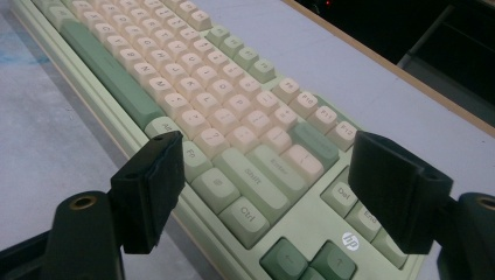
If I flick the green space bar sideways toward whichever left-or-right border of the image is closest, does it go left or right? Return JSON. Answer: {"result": "left"}
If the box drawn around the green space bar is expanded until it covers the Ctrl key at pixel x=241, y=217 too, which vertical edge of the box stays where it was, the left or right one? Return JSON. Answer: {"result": "left"}
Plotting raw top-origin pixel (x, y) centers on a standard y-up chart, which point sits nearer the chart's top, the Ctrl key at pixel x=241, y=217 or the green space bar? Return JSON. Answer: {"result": "the Ctrl key"}
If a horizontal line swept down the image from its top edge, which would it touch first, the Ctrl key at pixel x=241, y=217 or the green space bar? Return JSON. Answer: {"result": "the green space bar"}
